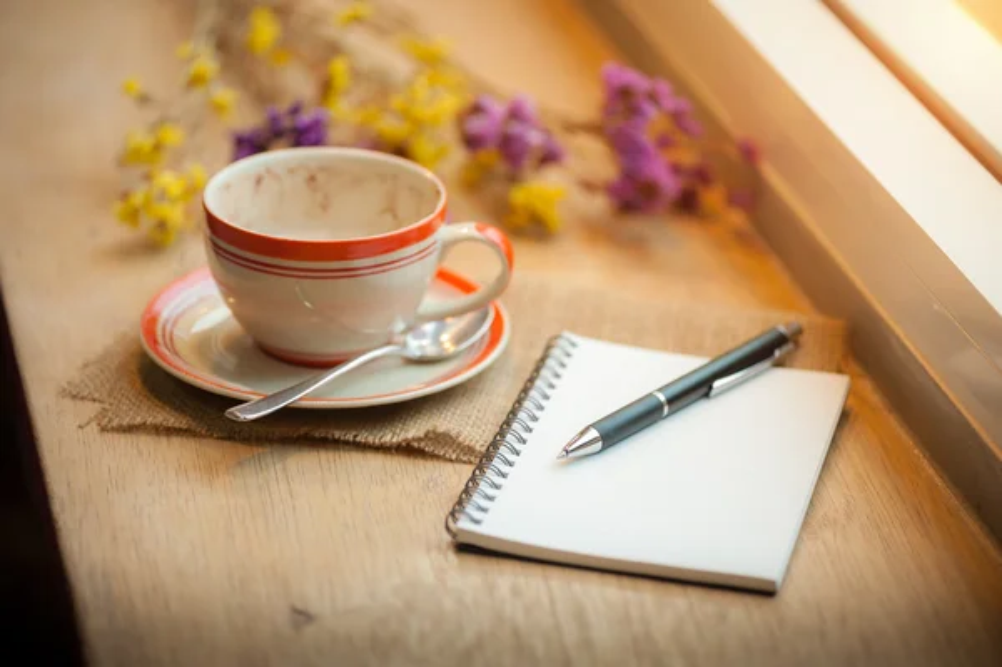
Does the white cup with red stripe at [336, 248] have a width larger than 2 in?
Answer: Yes
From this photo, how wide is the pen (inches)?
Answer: 0.4 in
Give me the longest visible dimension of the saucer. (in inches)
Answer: 5.2 in
